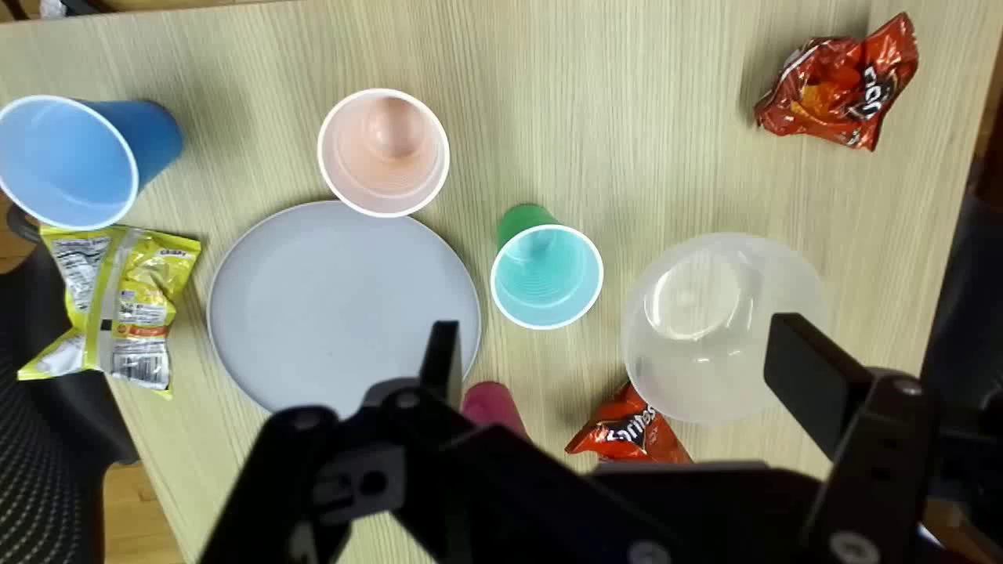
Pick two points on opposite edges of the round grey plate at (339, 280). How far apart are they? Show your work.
True size ≈ 26.1 cm
Edges: (215, 349), (461, 263)
Apparent size = √((461 − 215)² + (349 − 263)²) = 261 px
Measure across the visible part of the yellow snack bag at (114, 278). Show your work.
True size ≈ 12.7 cm
Edges: (100, 370), (122, 227)
Apparent size = √((122 − 100)² + (370 − 227)²) = 145 px
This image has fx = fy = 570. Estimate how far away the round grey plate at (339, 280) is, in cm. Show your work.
Depth = focal length × true size / apparent size = 570 × 26.1 / 261 = 57.0 cm
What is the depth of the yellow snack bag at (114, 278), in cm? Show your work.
Depth = focal length × true size / apparent size = 570 × 12.7 / 145 = 49.9 cm
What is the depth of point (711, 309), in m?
0.63
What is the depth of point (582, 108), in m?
0.53
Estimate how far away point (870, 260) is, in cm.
62.2
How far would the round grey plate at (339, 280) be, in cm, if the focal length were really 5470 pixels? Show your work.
Depth = focal length × true size / apparent size = 5470 × 26.1 / 261 = 547.0 cm
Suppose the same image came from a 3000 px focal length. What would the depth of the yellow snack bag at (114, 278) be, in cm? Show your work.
Depth = focal length × true size / apparent size = 3000 × 12.7 / 145 = 262.8 cm
